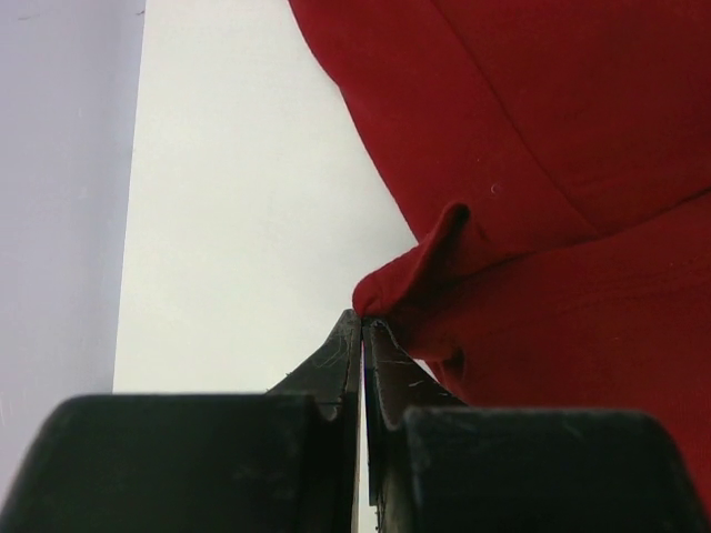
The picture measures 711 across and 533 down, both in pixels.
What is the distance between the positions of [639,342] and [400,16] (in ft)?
0.517

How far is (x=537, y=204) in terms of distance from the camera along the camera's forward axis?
0.155 meters

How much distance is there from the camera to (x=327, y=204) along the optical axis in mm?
218

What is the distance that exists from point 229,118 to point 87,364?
249 mm

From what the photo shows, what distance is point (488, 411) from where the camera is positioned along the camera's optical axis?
0.110 ft

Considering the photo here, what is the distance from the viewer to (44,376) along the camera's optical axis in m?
0.335

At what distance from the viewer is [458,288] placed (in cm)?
16.9

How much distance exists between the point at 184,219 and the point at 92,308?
5.30 inches

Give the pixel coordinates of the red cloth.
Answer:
(411,283)

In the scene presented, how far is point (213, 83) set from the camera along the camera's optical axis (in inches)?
10.29

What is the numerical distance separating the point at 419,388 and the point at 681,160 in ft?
0.391

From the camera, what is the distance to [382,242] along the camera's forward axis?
7.91 inches

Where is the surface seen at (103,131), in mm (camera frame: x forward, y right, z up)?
(317, -190, 100)

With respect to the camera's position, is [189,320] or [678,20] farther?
[189,320]

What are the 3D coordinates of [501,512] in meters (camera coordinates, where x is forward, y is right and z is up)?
(0.029, 0.010, -0.017)

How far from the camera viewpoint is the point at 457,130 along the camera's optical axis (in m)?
0.172

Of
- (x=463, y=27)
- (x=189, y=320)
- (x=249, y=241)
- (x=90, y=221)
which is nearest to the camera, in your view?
(x=463, y=27)

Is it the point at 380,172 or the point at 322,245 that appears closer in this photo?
the point at 380,172
